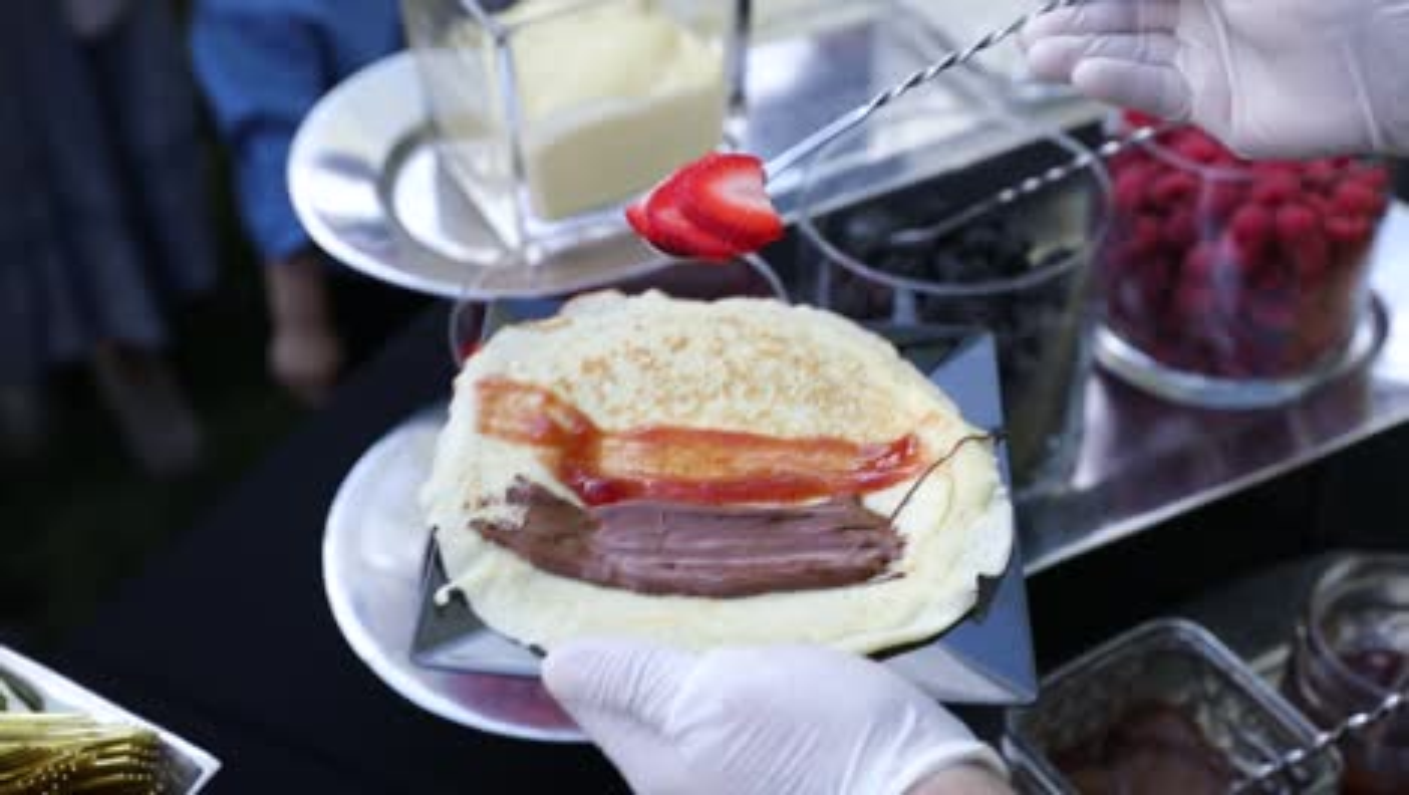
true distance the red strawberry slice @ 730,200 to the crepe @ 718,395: 2.6 in
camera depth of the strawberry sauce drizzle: 30.5 in
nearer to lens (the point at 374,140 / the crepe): The crepe
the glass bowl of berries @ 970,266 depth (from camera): 33.9 in
